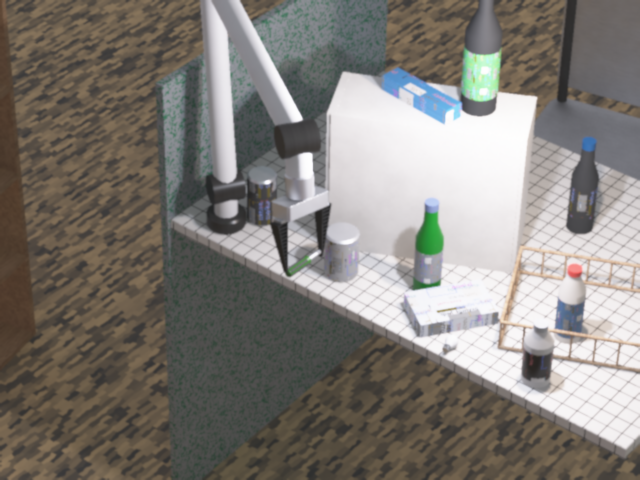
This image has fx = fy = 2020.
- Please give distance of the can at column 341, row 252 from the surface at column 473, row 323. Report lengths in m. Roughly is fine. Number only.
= 0.3
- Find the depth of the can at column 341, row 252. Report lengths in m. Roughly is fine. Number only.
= 4.3
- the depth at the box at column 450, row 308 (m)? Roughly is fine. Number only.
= 4.2
